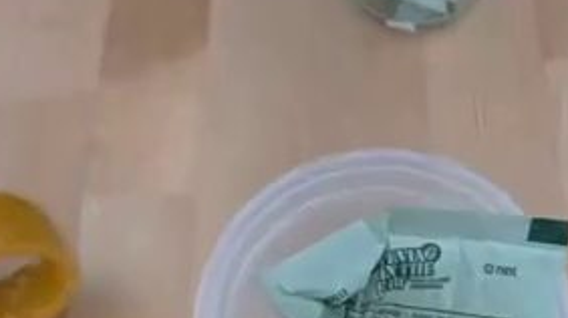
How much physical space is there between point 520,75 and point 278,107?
3.92 inches

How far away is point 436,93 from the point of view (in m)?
0.274

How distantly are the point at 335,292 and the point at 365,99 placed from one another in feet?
0.575

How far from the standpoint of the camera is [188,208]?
0.259 metres

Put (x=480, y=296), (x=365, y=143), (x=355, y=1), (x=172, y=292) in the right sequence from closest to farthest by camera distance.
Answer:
(x=480, y=296) < (x=172, y=292) < (x=365, y=143) < (x=355, y=1)

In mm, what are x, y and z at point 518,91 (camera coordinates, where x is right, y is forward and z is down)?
(95, 271, -27)

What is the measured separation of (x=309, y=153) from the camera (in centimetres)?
26.6

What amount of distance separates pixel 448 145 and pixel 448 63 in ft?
0.126

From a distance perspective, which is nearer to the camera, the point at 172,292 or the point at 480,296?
the point at 480,296

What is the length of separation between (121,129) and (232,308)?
115mm

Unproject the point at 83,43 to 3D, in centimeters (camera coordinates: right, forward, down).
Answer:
(-9.0, 30.0, -5.1)

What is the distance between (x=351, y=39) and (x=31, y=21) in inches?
5.79

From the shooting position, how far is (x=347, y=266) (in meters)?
0.110

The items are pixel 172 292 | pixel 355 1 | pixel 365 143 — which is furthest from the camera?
pixel 355 1

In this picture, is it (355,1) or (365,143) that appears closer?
(365,143)

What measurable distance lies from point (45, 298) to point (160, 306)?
43 millimetres

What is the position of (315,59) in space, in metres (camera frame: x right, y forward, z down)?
(0.013, 0.286, -0.042)

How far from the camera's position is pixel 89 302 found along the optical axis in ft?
0.798

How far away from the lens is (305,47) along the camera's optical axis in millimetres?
290

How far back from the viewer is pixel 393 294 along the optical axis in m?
0.110

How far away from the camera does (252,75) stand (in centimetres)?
28.5

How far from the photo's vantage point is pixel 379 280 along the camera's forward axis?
0.111 meters
